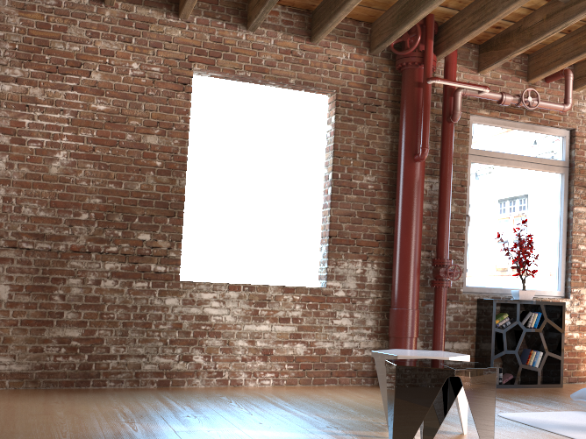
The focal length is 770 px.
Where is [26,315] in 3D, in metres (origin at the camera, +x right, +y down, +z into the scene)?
(-2.02, 0.75, 6.25)

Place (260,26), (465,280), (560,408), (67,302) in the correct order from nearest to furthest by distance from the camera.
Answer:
(560,408) → (67,302) → (260,26) → (465,280)

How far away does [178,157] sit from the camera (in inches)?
263

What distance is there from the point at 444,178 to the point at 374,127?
813 millimetres

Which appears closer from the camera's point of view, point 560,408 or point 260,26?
point 560,408

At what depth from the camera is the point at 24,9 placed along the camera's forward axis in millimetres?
6408

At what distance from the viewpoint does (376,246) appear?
7.15 meters

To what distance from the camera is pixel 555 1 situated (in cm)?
643

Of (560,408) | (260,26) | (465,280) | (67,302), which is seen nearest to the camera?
(560,408)

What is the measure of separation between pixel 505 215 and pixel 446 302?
1276 millimetres

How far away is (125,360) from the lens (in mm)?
6430

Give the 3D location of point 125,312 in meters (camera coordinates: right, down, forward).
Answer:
(-1.34, 0.76, 6.46)

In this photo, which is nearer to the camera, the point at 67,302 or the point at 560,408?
the point at 560,408

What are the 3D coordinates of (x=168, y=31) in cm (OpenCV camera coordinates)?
(-103, -157, 673)

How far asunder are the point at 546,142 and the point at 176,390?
448 centimetres

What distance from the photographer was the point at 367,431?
184 inches

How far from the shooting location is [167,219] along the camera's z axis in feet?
21.7

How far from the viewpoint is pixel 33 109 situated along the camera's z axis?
6377 millimetres

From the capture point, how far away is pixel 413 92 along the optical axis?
23.1 ft

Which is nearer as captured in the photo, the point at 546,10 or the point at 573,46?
the point at 546,10

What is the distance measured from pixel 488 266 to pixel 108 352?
3.67 metres

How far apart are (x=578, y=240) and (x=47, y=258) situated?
5118 mm

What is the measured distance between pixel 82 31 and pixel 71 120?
72 cm
